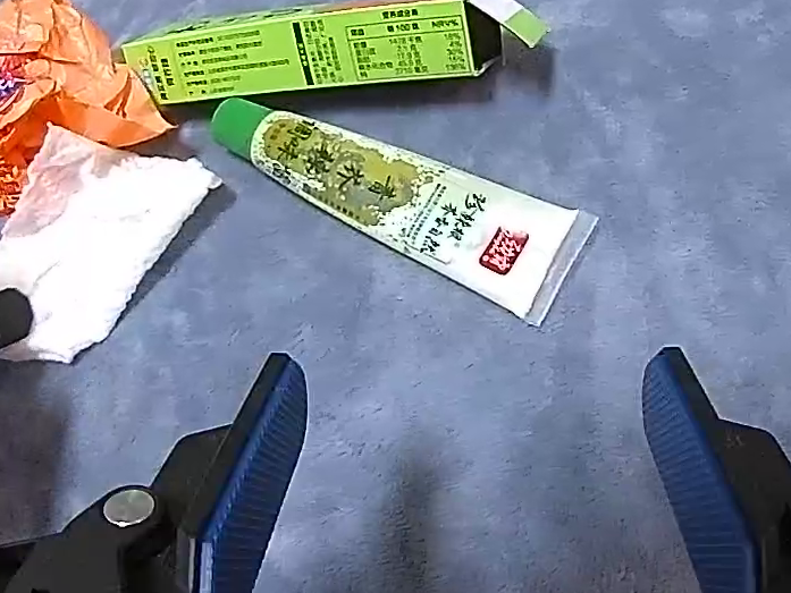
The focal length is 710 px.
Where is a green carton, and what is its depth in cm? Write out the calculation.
Position in the image: (359, 43)
Opposite edges: (329, 5), (337, 85)
Span in the image = √((337 - 329)² + (85 - 5)²) = 80 px
Actual span ≈ 2.9 cm
Depth = focal length · actual span / span in the image = 710 · 2.9 / 80 = 25.7 cm
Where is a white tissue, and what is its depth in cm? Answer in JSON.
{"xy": [101, 212], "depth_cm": 23.2}
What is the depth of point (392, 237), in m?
0.21
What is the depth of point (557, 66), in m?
0.26
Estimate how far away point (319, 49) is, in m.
0.24
